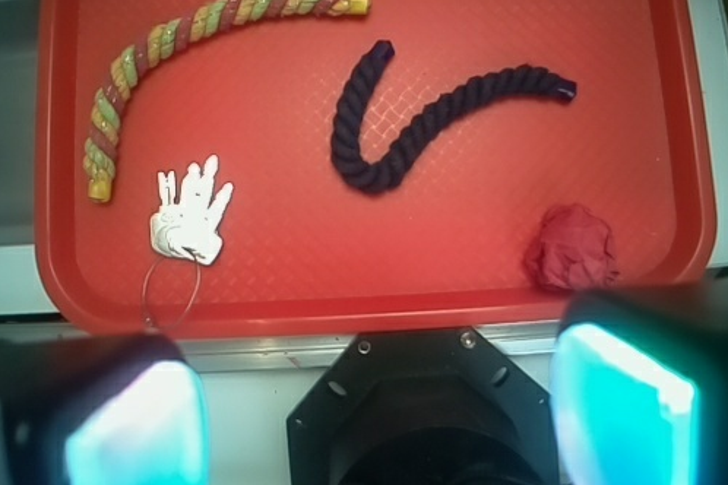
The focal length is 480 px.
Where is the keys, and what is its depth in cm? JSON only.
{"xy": [193, 212], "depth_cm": 29.8}
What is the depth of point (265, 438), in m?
0.291
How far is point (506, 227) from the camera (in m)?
0.303
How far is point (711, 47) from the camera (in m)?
0.318
